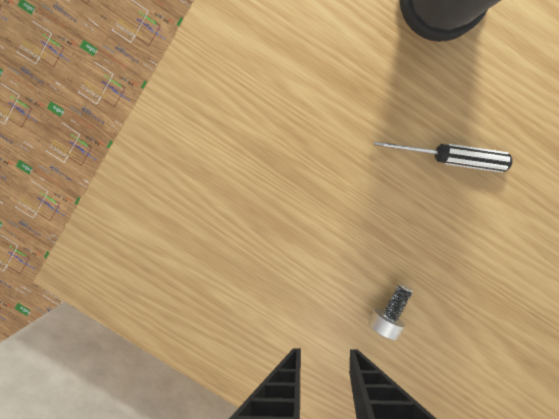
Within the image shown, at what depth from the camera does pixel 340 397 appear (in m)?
0.514

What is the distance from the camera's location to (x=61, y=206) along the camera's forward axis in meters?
1.306

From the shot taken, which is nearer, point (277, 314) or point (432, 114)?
point (432, 114)

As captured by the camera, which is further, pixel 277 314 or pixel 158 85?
pixel 277 314

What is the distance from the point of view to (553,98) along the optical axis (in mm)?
450

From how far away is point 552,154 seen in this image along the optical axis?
0.458 m

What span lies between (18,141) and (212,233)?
1077 mm

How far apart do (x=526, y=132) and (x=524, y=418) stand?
0.345m

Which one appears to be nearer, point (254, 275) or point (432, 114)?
point (432, 114)

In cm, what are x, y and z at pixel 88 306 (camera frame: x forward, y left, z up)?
(51.5, 23.0, -11.7)

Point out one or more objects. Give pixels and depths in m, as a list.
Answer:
- screwdriver (463, 156): 0.444 m
- bolt (391, 314): 0.468 m

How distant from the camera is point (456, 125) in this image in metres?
0.460

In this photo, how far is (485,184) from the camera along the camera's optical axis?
0.467 m

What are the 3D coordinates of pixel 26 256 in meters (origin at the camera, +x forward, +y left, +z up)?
(1.336, 0.786, -0.146)

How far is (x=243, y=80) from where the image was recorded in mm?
466

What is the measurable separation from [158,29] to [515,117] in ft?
3.437

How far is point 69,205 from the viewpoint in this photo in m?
1.304

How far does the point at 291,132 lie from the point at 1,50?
46.48 inches
